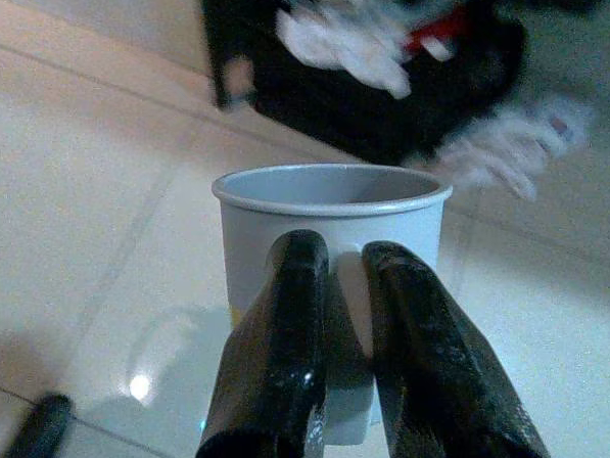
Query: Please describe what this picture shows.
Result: The picture shows two black gripper fingers in front of a pale grey cup above a light tiled floor, with a blurred dark object and some crumpled white material in the background.
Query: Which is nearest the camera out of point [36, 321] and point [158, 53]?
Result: Point [36, 321]
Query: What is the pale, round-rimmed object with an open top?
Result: It is a cup.
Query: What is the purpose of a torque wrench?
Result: A torque wrench is used to tighten a fastener to a specified torque.
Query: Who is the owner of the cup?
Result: The photo cannot show that.
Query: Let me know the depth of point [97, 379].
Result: 24.4 inches
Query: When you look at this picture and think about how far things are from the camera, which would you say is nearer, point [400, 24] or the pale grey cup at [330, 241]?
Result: The pale grey cup at [330, 241]
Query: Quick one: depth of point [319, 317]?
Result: 2.6 inches
